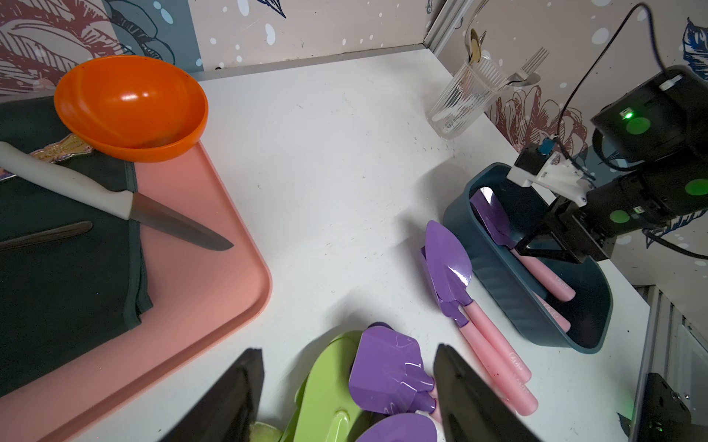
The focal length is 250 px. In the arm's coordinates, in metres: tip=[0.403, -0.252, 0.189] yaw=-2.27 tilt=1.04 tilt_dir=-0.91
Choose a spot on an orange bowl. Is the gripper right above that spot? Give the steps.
Orange bowl: pixel (131, 103)
Where the gripper would land: (287, 365)
Offset right in the picture ≈ -0.191 m
Offset up in the picture ≈ 0.218 m
Picture right, in the arm's axes = (cos(yaw), sin(yaw)) = (cos(-2.27), sin(-2.27)) = (-0.644, -0.765)
Picture up, in the arm's axes = (-sin(yaw), cos(yaw)) = (0.765, -0.644)
Move = offset right × picture right + offset up × picture up = -0.191 × (-0.644, -0.765) + 0.218 × (0.765, -0.644) = (0.290, 0.006) m
New position = tip + move = (0.403, -0.252) + (0.290, 0.006) = (0.693, -0.246) m
Length of the move = √(0.290² + 0.006²) = 0.290 m
Lined up (within 0.02 m)? 0.290 ≥ 0.02, so no
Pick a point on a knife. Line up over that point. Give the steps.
Knife: pixel (126, 204)
Where the gripper would land: (287, 365)
Offset right in the picture ≈ -0.165 m
Offset up in the picture ≈ 0.120 m
Picture right, in the arm's axes = (cos(yaw), sin(yaw)) = (cos(-2.27), sin(-2.27)) = (-0.644, -0.765)
Picture up, in the arm's axes = (-sin(yaw), cos(yaw)) = (0.765, -0.644)
Move = offset right × picture right + offset up × picture up = -0.165 × (-0.644, -0.765) + 0.120 × (0.765, -0.644) = (0.198, 0.049) m
New position = tip + move = (0.403, -0.252) + (0.198, 0.049) = (0.601, -0.203) m
Length of the move = √(0.198² + 0.049²) = 0.204 m
Lined up already (within 0.02 m)? 0.204 ≥ 0.02, so no
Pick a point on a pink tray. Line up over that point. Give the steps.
Pink tray: pixel (207, 289)
Where the gripper would land: (287, 365)
Offset right in the picture ≈ -0.082 m
Offset up in the picture ≈ 0.058 m
Picture right, in the arm's axes = (cos(yaw), sin(yaw)) = (cos(-2.27), sin(-2.27)) = (-0.644, -0.765)
Picture up, in the arm's axes = (-sin(yaw), cos(yaw)) = (0.765, -0.644)
Move = offset right × picture right + offset up × picture up = -0.082 × (-0.644, -0.765) + 0.058 × (0.765, -0.644) = (0.097, 0.025) m
New position = tip + move = (0.403, -0.252) + (0.097, 0.025) = (0.500, -0.227) m
Length of the move = √(0.097² + 0.025²) = 0.100 m
Lined up already (within 0.02 m)? 0.100 ≥ 0.02, so no
